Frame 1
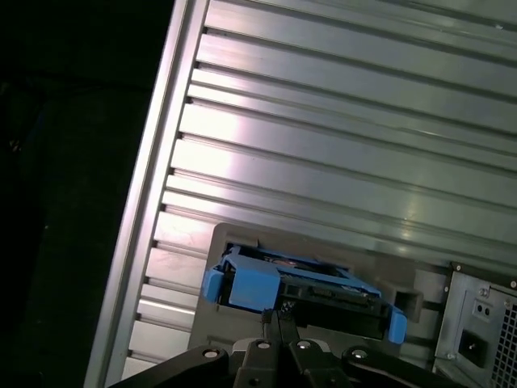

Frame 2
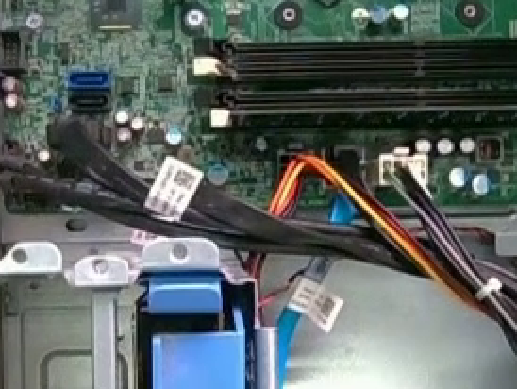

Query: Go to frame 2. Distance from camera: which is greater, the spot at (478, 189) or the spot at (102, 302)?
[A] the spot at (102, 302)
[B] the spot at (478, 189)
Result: [B] the spot at (478, 189)
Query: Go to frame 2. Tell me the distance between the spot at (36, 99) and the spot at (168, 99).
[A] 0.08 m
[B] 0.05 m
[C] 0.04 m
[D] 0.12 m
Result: [B] 0.05 m
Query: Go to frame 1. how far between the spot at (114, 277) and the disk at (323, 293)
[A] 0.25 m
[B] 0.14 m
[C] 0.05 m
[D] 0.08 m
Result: [A] 0.25 m
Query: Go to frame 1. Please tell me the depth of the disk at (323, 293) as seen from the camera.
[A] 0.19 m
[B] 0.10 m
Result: [A] 0.19 m
